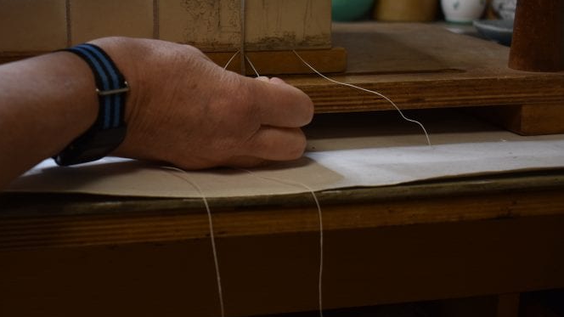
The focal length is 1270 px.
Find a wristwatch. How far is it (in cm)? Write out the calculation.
Pixel: (106, 110)
Endpoints: (93, 160), (105, 52)
Size in pixels = sqrt((105 - 93)^2 + (160 - 52)^2) = 109 px
Physical size ≈ 6.7 cm
Distance = focal length * physical size / size in pixels = 1270 * 6.7 / 109 = 78.1 cm
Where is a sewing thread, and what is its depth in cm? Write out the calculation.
Pixel: (367, 91)
Endpoints: (292, 50), (431, 144)
Size in pixels = sqrt((431 - 292)^2 + (144 - 50)^2) = 168 px
Physical size ≈ 11.6 cm
Distance = focal length * physical size / size in pixels = 1270 * 11.6 / 168 = 87.7 cm
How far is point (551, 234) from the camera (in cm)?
84.7
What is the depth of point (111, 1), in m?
0.890
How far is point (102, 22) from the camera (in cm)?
89.1
